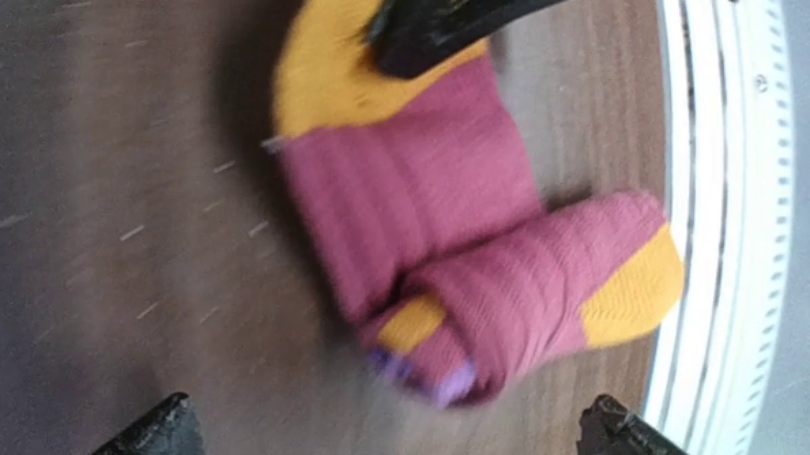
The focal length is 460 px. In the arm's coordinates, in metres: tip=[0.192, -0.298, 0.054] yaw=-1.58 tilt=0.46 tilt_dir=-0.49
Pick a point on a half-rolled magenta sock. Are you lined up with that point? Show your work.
Half-rolled magenta sock: at (466, 286)
Spot straight below the gripper: (359, 360)
Offset right in the image ≈ 0.024 m
Offset up in the image ≈ 0.028 m
Image right, in the arm's axes = (cos(yaw), sin(yaw)) = (cos(-1.58), sin(-1.58)) = (-0.009, -1.000)
Image up, in the arm's axes = (-sin(yaw), cos(yaw)) = (1.000, -0.009)
Move = offset right × image right + offset up × image up = 0.024 × (-0.009, -1.000) + 0.028 × (1.000, -0.009) = (0.028, -0.024) m
Target = tip + move = (0.192, -0.298) + (0.028, -0.024) = (0.220, -0.322) m
Distance to move = √(0.028² + (-0.024)²) = 0.037 m
Lined up (within 0.02 m)? 0.037 ≥ 0.02, so no
